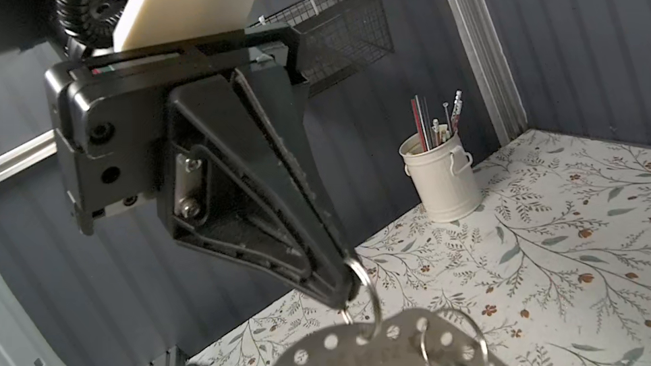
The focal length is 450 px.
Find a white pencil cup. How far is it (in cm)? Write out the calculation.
Location: (440, 168)
Edge pixels: (416, 187), (471, 158)
Size in the image = √((471 − 416)² + (187 − 158)²) = 62 px
True size ≈ 9.2 cm
Depth = focal length × true size / size in the image = 450 × 9.2 / 62 = 66.8 cm
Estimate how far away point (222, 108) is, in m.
0.150
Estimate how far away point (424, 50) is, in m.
0.852
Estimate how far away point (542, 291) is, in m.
0.495
